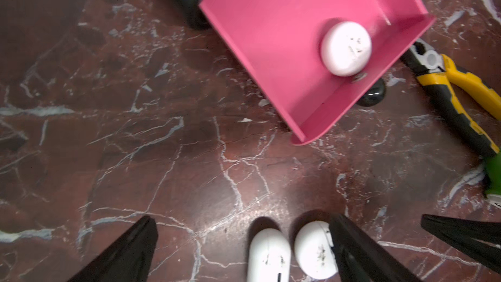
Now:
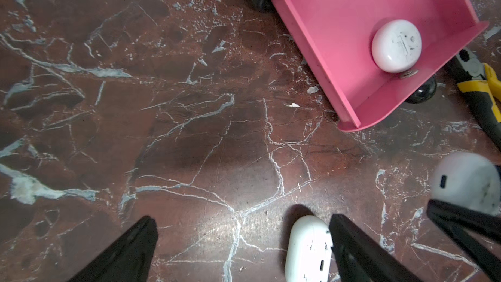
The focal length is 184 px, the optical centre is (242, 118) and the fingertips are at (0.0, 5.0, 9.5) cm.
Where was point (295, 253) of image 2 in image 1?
[253, 268]
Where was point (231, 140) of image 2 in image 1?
[183, 163]
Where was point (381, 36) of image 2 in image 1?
[329, 40]
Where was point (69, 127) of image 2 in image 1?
[15, 170]
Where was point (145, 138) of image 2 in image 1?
[95, 171]
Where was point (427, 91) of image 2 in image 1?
[377, 93]
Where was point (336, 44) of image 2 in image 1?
[283, 53]
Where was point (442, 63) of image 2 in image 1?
[389, 64]
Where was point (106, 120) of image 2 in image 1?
[53, 159]
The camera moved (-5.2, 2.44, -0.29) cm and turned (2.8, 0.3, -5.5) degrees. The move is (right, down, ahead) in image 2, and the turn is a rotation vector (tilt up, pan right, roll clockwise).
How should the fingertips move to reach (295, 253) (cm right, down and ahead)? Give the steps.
Same point in image 1: (253, 268)
Lens distortion: small
Without the rotation = (253, 268) rotated by (-2.8, -0.3, 5.5) degrees = (237, 284)
Shift in x = 237 - 295 = -58 px
Pixels from centre = 237 - 242 = -5 px
Depth = (focal length × move right - pixels from centre × move ahead) / shift = (184 × (-5.2) - (-5) × (-0.29)) / (-58) = (-956.8 - 1.45) / (-58) = -958.25 / (-58) = 16.5 cm
Right of the camera ≈ 4.7 cm
Down from the camera ≈ 11.3 cm
Offset = (right, down, depth) - fingertips = (4.7, 11.3, 16.5) - (0.0, 5.0, 9.5) = (4.7, 6.3, 7.0) cm
Between the fingers? no
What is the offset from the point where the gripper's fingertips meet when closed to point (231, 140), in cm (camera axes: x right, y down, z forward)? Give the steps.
Same point in image 1: (183, 163)
Lens distortion: small
Without the rotation = (183, 163) rotated by (-2.8, -0.3, 5.5) degrees = (177, 167)
Shift in x = 177 - 231 = -54 px
Pixels from centre = 177 - 242 = -65 px
Depth = (focal length × move right - pixels from centre × move ahead) / shift = (184 × (-5.2) - (-65) × (-0.29)) / (-54) = (-956.8 - 18.85) / (-54) = -975.65 / (-54) = 18.1 cm
Right of the camera ≈ -1.2 cm
Down from the camera ≈ 2.0 cm
Offset = (right, down, depth) - fingertips = (-1.2, 2.0, 18.1) - (0.0, 5.0, 9.5) = (-1.2, -3.0, 8.6) cm
Between the fingers? no
